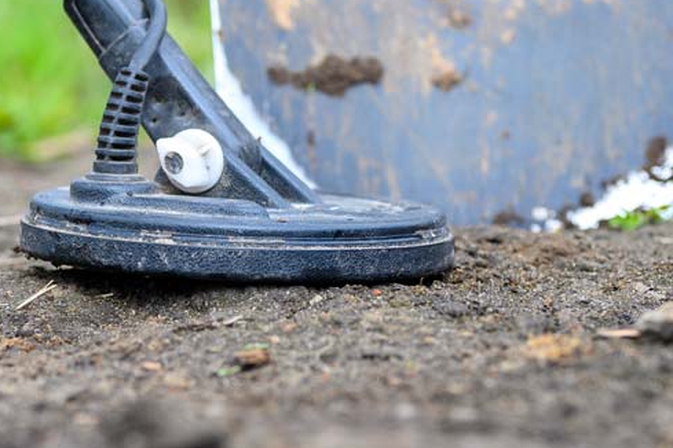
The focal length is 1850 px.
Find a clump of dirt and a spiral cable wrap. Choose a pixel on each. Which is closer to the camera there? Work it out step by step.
Clump of dirt: at (330, 74), depth ≈ 87.5 cm
Spiral cable wrap: at (121, 124), depth ≈ 73.1 cm
Depths: 73.1 < 87.5
Answer: spiral cable wrap
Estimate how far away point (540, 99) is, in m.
0.883
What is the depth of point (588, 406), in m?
0.596
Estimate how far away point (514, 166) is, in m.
0.876
